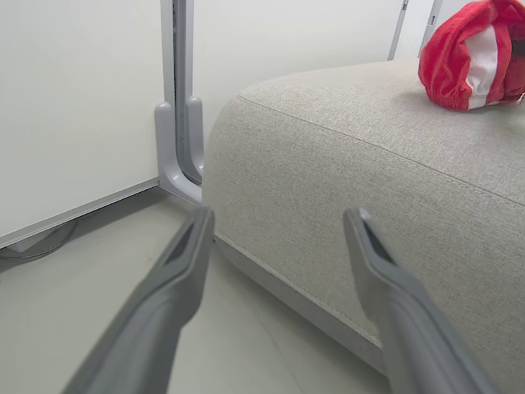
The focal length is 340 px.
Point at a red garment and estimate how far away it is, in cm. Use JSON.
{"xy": [474, 77], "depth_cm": 37.8}
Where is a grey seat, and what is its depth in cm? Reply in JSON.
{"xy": [511, 193], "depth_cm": 29.8}
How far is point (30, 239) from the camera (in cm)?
60.6
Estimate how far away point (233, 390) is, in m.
0.454
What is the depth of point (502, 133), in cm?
35.9
